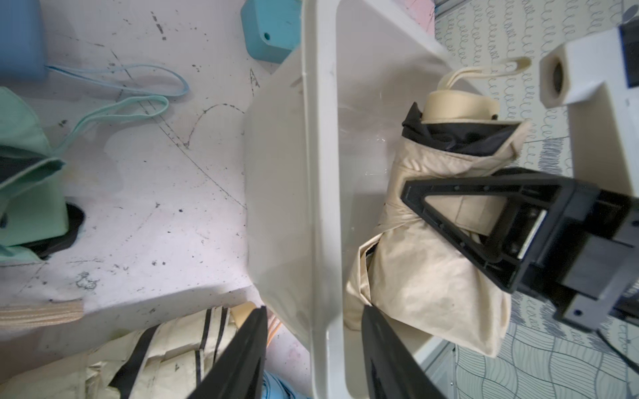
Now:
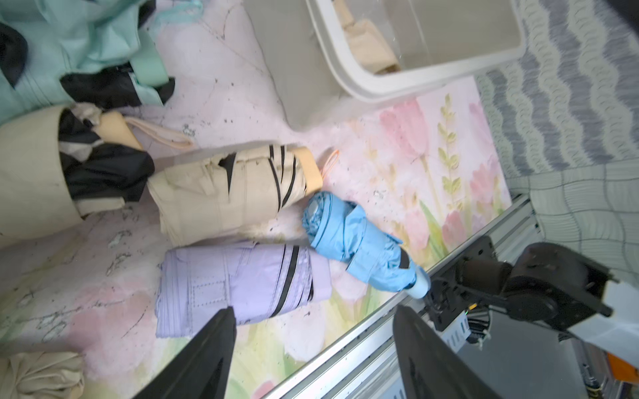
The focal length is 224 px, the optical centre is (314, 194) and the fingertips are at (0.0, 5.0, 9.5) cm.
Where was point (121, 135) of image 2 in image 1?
out of view
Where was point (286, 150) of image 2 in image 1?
[227, 320]
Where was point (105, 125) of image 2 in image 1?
out of view
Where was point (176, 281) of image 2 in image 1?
out of view
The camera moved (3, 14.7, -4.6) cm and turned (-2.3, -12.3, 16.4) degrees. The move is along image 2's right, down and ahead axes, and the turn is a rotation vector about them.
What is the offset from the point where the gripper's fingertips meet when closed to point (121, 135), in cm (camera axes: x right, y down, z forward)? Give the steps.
Same point in image 1: out of view, so can't triangulate
Depth by eye ≈ 17.1 cm
Right of the camera ≈ -14.8 cm
Down from the camera ≈ -4.2 cm
From the fingertips = (right, down, depth) − fingertips = (-14.8, -4.2, 17.1) − (0.0, 5.0, 9.5) = (-14.8, -9.2, 7.6) cm
Between the fingers? no
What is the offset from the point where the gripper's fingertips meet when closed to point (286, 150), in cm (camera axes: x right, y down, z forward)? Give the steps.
Same point in image 1: (227, 320)
Lens distortion: small
With the camera's turn undone = (227, 320) rotated by (2.3, 12.3, -16.4) degrees = (314, 315)
Shift in y = 315 − 150 = 165 px
Pixels from centre = 315 − 194 = 121 px
Depth = (focal length × move down − pixels from centre × move ahead) ÷ shift = (224 × 14.7 − 121 × (-4.6)) ÷ 165 = (3292.8 − (-556.6)) ÷ 165 = 3849.4 ÷ 165 = 23.3 cm
Right of the camera ≈ -3.0 cm
Down from the camera ≈ -4.2 cm
From the fingertips = (right, down, depth) − fingertips = (-3.0, -4.2, 23.3) − (0.0, 5.0, 9.5) = (-3.0, -9.2, 13.8) cm
Between the fingers? no
